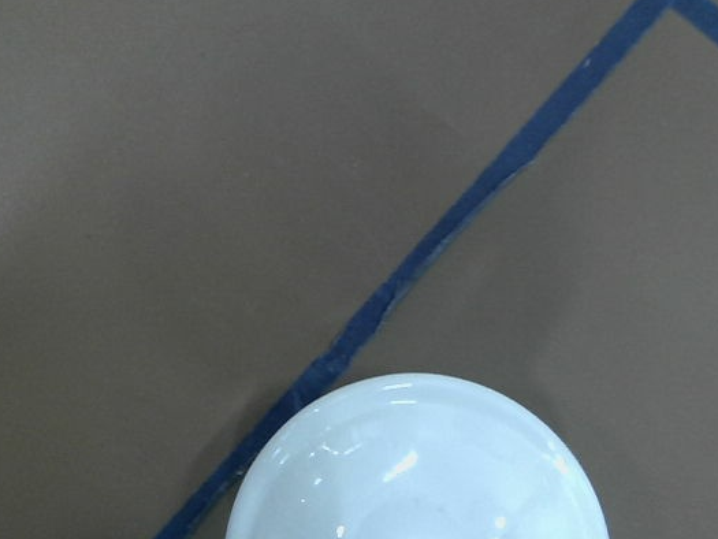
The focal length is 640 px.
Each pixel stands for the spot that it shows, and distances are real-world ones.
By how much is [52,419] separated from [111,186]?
0.074 m

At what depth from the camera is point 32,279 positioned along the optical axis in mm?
201

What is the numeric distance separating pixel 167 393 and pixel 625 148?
16.0 cm

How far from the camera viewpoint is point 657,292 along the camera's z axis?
0.192m

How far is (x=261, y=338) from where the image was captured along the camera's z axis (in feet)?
0.644

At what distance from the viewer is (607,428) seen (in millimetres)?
190

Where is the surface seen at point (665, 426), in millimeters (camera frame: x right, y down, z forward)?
(93, 48, 190)

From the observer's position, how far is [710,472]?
189 mm

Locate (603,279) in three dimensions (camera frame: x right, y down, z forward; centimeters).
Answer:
(7.4, 0.3, 19.2)

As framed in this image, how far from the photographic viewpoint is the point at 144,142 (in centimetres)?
20.2

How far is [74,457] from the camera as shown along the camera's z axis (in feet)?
0.645

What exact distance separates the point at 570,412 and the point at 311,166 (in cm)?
11.0

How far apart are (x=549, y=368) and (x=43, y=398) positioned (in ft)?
0.510

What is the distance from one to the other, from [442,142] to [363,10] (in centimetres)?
5.0

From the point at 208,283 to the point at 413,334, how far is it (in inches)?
2.56

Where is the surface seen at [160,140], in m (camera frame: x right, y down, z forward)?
(-0.062, -0.041, 0.202)

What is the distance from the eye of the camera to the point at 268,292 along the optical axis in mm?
196

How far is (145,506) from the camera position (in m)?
0.195
